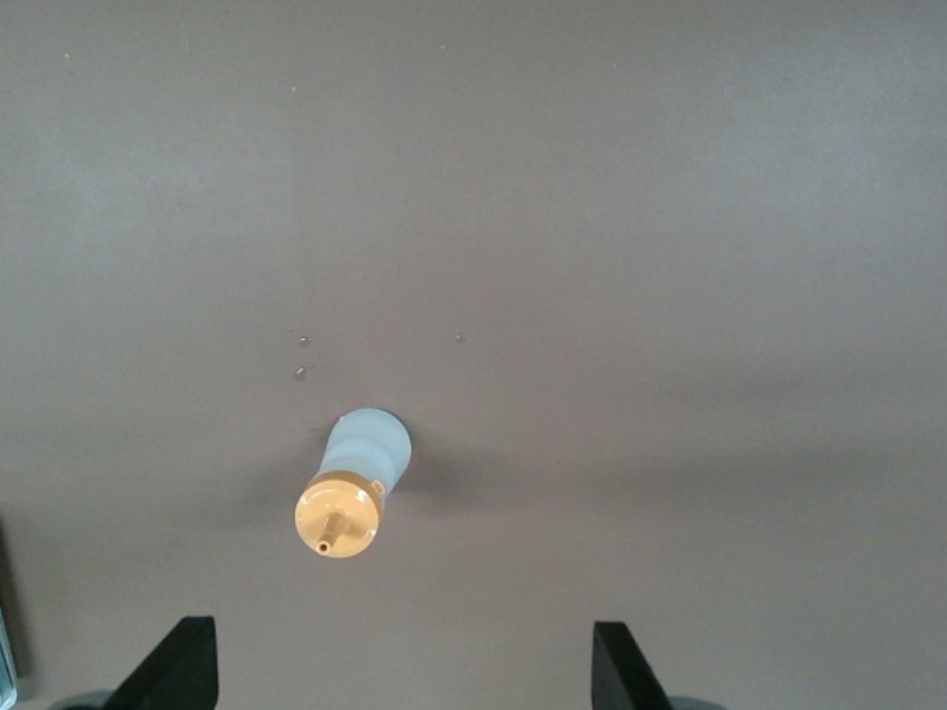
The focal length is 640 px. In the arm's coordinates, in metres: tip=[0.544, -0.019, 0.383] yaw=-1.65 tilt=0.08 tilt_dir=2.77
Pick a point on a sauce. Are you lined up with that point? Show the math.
Sauce: at (352, 485)
Where the gripper would land: (445, 382)
Offset right in the picture ≈ -0.054 m
Offset up in the picture ≈ -0.036 m
Picture right, in the arm's axes = (cos(yaw), sin(yaw)) = (cos(-1.65), sin(-1.65)) = (-0.079, -0.997)
Picture up, in the arm's axes = (-sin(yaw), cos(yaw)) = (0.997, -0.079)
Move = offset right · picture right + offset up · picture up = -0.054 · (-0.079, -0.997) + (-0.036) · (0.997, -0.079) = (-0.032, 0.057) m
Goal = tip + move = (0.544, -0.019) + (-0.032, 0.057) = (0.512, 0.038) m
Length of the move = √((-0.032)² + 0.057²) = 0.065 m
Lined up (within 0.02 m)? 0.065 ≥ 0.02, so no
